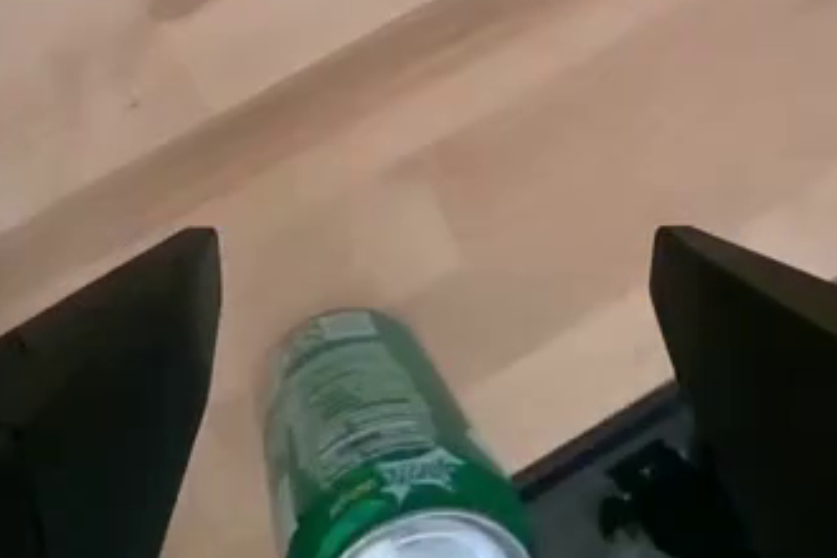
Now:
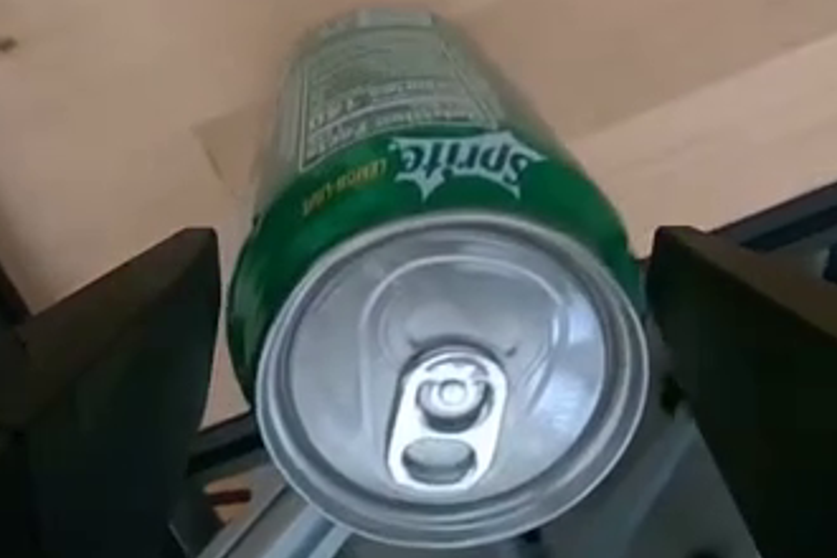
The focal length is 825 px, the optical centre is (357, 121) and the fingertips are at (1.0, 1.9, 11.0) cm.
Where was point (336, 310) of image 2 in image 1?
out of view
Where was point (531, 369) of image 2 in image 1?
out of view
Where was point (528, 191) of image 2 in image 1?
[458, 488]
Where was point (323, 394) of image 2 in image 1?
out of view
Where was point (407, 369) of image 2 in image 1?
out of view
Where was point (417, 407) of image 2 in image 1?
out of view
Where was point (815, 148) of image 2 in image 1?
[635, 370]
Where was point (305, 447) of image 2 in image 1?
out of view
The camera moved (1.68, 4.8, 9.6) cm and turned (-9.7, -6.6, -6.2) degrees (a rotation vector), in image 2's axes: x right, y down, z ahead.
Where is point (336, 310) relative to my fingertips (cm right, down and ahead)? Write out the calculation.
In image 1: out of view, so can't triangulate
Depth by eye: about 10.4 cm
Right of the camera = (x - centre x) * depth / focal length = (336 - 357) * 10.4 / 825 = -0.3 cm
Down from the camera = (y - centre y) * depth / focal length = (310 - 121) * 10.4 / 825 = 2.4 cm
Offset = (right, down, depth) - fingertips = (-0.3, 2.4, 10.4) - (1.0, 1.9, 11.0) = (-1.3, 0.5, -0.6) cm
Between the fingers? yes
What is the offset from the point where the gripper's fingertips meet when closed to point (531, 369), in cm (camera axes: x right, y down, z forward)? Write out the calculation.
In image 1: out of view, so can't triangulate
Depth by eye: about 10.7 cm
Right of the camera = (x - centre x) * depth / focal length = (531 - 357) * 10.7 / 825 = 2.3 cm
Down from the camera = (y - centre y) * depth / focal length = (369 - 121) * 10.7 / 825 = 3.2 cm
Offset = (right, down, depth) - fingertips = (2.3, 3.2, 10.7) - (1.0, 1.9, 11.0) = (1.3, 1.3, -0.3) cm
Between the fingers? maybe
